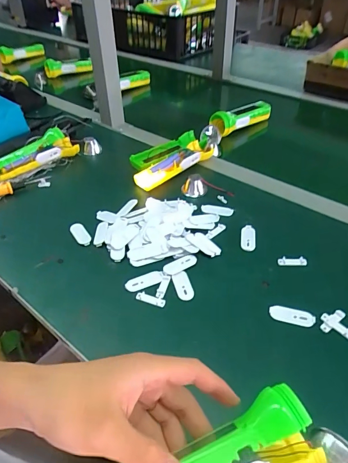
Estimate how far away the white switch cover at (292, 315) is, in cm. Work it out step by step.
Edge pixels: (268, 310), (315, 322)
Physical size: about 5.6 cm
Size in pixels = sqrt((315 - 268)^2 + (322 - 310)^2) = 49 px
Focal length: about 350 px
Depth = focal length * physical size / size in pixels = 350 * 5.6 / 49 = 40.0 cm
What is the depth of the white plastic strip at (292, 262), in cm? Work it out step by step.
Edge pixels: (277, 261), (307, 261)
Physical size: about 4.0 cm
Size in pixels = 307 - 277 = 30 px
Depth = focal length * physical size / size in pixels = 350 * 4.0 / 30 = 46.7 cm
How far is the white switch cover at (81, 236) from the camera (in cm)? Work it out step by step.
Edge pixels: (73, 224), (88, 245)
Physical size: about 3.9 cm
Size in pixels = sqrt((88 - 73)^2 + (245 - 224)^2) = 26 px
Depth = focal length * physical size / size in pixels = 350 * 3.9 / 26 = 52.5 cm
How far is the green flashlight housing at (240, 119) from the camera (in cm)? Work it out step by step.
Edge pixels: (214, 126), (270, 104)
Physical size: about 13.7 cm
Size in pixels = sqrt((270 - 214)^2 + (126 - 104)^2) = 60 px
Depth = focal length * physical size / size in pixels = 350 * 13.7 / 60 = 79.9 cm
